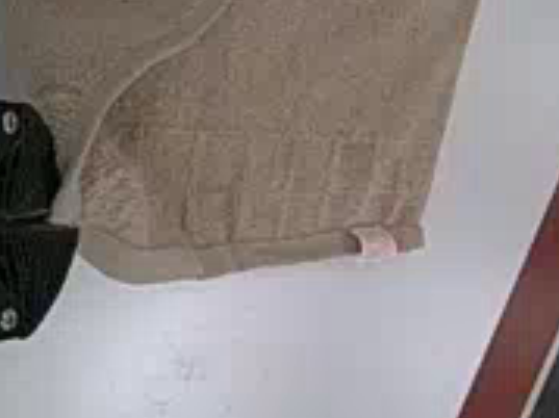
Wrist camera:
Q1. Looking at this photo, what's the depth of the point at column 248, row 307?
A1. 37 centimetres, roughly.

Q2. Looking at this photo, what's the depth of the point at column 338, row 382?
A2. 44 centimetres, roughly.

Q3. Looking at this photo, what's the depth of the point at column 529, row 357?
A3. 273 centimetres, roughly.

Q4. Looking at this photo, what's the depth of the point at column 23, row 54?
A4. 25 centimetres, roughly.

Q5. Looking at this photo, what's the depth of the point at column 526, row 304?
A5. 254 centimetres, roughly.

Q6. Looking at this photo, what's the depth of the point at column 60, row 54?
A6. 25 centimetres, roughly.

